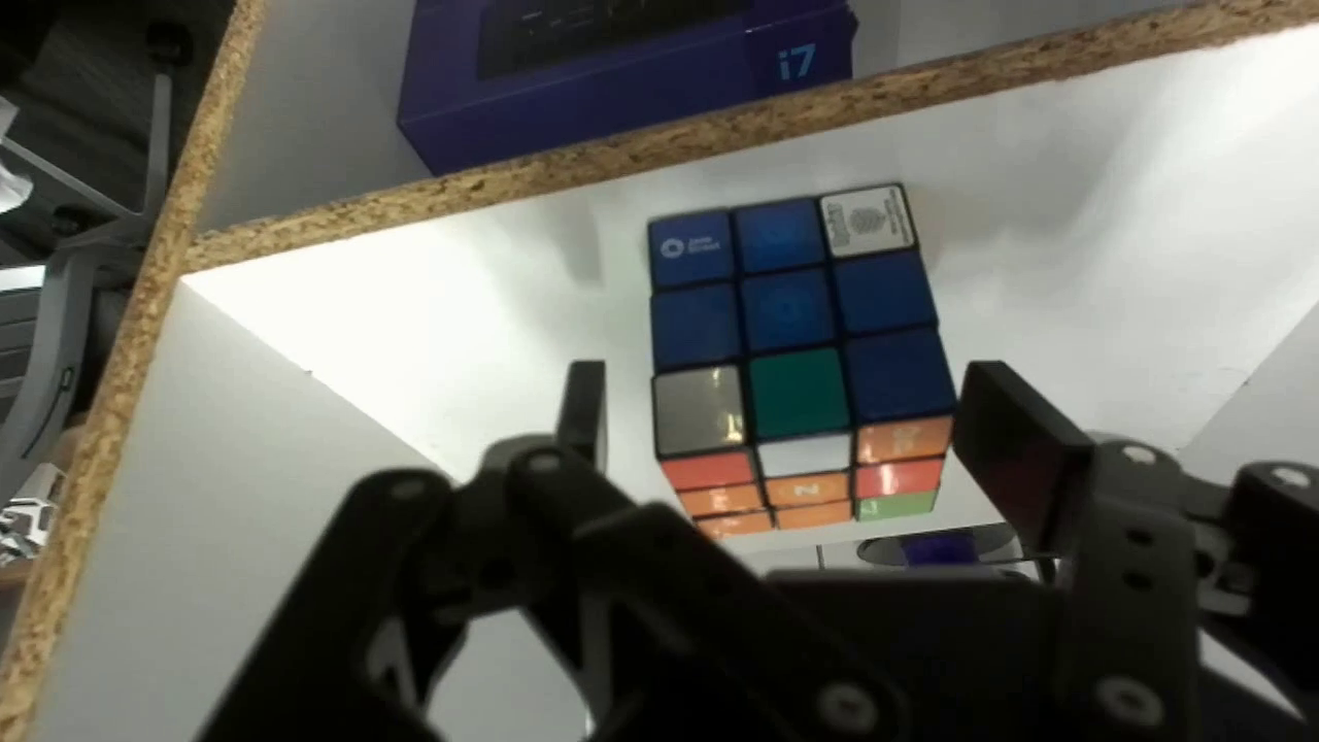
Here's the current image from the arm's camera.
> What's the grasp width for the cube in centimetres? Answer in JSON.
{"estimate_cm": 1.8}
